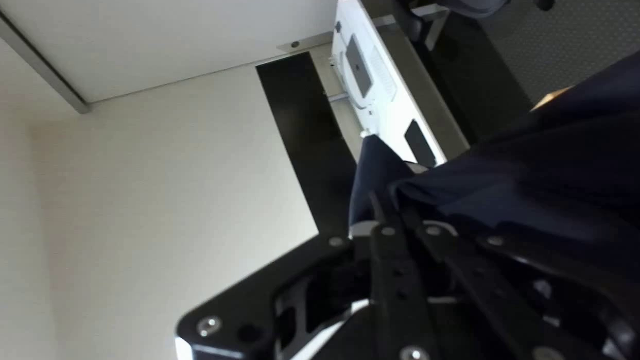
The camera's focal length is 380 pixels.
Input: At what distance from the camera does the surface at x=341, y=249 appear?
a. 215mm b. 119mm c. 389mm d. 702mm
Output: b
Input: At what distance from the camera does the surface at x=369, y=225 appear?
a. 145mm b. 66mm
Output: a
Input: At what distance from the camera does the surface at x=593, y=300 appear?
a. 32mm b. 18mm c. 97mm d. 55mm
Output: c
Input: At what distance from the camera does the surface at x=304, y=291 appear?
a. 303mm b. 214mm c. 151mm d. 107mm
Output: d
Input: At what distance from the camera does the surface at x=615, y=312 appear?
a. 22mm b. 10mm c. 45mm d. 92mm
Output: d
